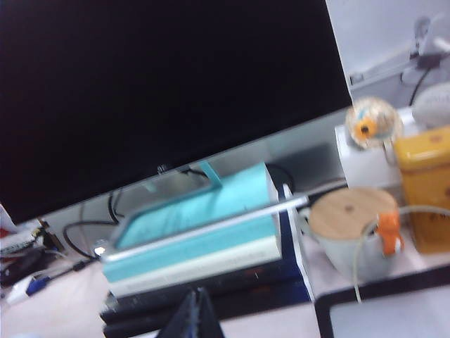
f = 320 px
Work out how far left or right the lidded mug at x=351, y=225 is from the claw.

Right: 14.5 cm

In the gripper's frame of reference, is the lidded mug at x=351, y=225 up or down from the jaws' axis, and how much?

Down: 16.6 cm

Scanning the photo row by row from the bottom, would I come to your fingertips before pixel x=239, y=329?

No

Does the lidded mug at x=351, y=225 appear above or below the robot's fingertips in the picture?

Above

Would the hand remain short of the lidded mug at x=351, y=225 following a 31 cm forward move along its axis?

No

